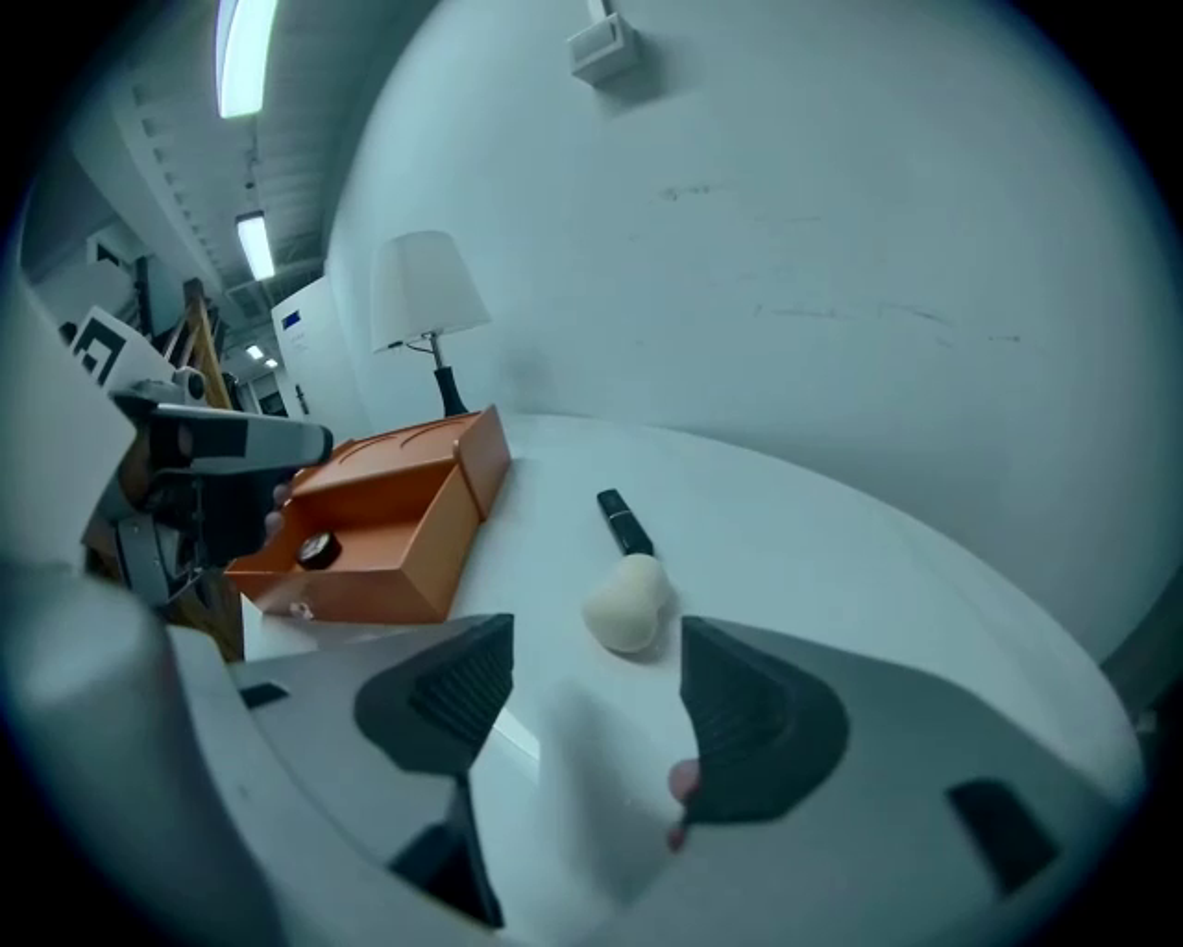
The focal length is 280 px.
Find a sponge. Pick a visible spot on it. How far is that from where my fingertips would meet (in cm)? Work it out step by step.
Where the fingertips would meet: pixel (576, 607), depth ≈ 10.7 cm
Sponge: pixel (621, 609), depth ≈ 12.6 cm
Ahead = object depth - fingertip depth = 12.6 - 10.7 = 1.9 cm
Right of the fingertips ≈ 2.0 cm
Down from the fingertips ≈ 1.1 cm
Distance = sqrt(ahead^2 + right^2 + down^2) = sqrt(1.9^2 + 2.0^2 + 1.1^2) = 3.0 cm
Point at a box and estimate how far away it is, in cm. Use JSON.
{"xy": [403, 502], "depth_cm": 25.0}
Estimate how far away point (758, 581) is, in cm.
16.0
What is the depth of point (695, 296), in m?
0.299
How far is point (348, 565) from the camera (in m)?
0.212
